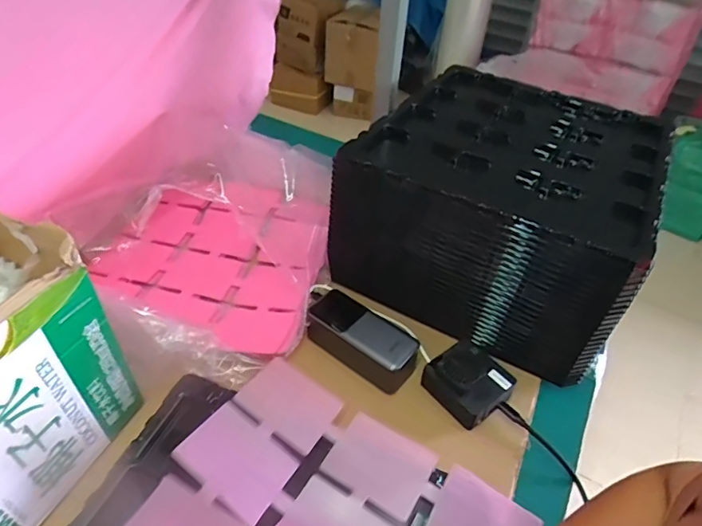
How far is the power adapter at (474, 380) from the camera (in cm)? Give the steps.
Edges: (440, 353), (496, 409)
True size ≈ 8.7 cm
Apparent size = √((496 − 440)² + (409 − 353)²) = 79 px
Focal length ≈ 490 px
Distance from the camera = focal length × true size / apparent size = 490 × 8.7 / 79 = 54.0 cm
